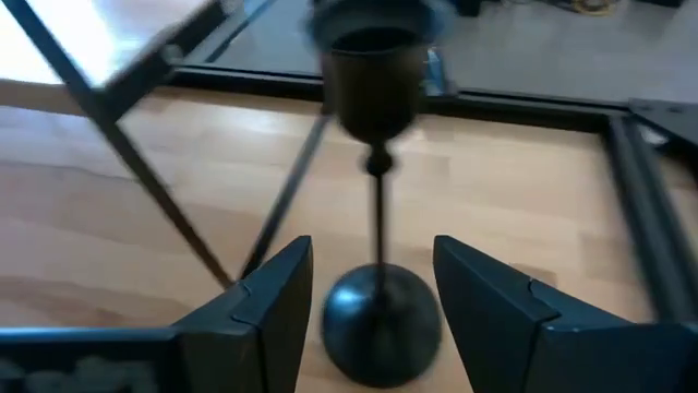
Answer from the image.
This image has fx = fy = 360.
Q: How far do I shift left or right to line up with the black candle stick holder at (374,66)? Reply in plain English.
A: Roughly 0.5 centimeters to the left for the black candle stick holder at (374,66).
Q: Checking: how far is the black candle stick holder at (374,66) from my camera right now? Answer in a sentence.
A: The black candle stick holder at (374,66) sits about 7.4 centimeters away.
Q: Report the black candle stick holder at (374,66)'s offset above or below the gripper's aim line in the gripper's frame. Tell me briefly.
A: Should be 5.5 centimeters up.
